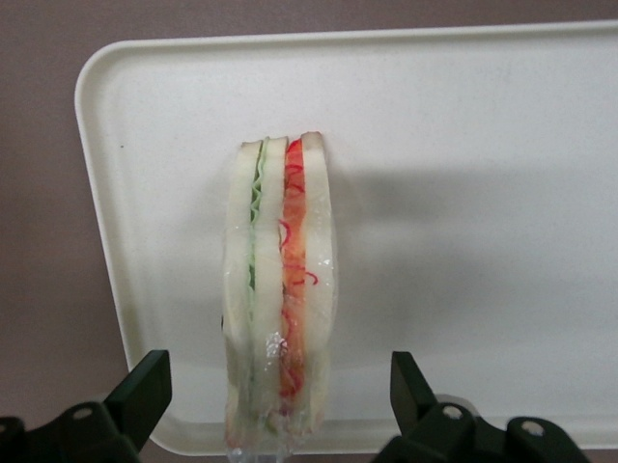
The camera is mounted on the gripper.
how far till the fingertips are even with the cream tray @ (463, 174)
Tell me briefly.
6.7 cm in the pointing direction.
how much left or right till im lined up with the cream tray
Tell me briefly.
10.0 cm to the right or so.
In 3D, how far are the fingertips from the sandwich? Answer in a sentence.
The gap is 3.1 cm.
